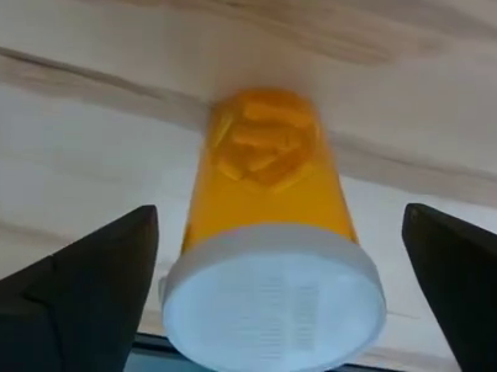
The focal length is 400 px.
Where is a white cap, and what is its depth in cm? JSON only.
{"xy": [271, 291], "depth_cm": 7.4}
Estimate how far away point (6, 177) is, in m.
0.143
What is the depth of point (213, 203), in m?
0.089
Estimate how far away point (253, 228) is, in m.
0.073
